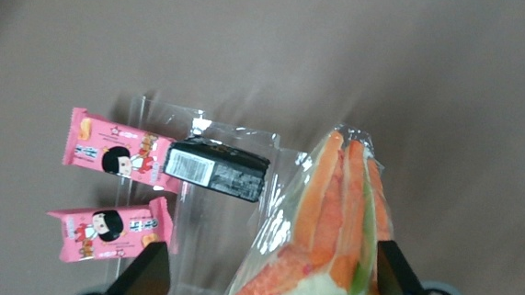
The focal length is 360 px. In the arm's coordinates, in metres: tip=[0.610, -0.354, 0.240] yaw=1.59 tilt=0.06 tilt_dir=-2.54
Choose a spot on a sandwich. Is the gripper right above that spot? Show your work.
Sandwich: pixel (321, 243)
Spot straight below the gripper: (281, 221)
Gap right in the picture ~ 0.020 m
Gap up in the picture ~ -0.001 m
Picture right, in the arm's axes = (cos(yaw), sin(yaw)) = (cos(1.59), sin(1.59)) = (-0.019, 1.000)
Picture up, in the arm's axes = (-sin(yaw), cos(yaw)) = (-1.000, -0.019)
Move = gap right * picture right + gap up * picture up = 0.020 * (-0.019, 1.000) + (-0.001) * (-1.000, -0.019) = (0.001, 0.020) m
Goal = tip + move = (0.610, -0.354) + (0.001, 0.020) = (0.611, -0.334) m
Length of the move = sqrt(0.001**2 + 0.020**2) = 0.02002 m
Lined up (within 0.02 m)? 0.02002 >= 0.02, so no
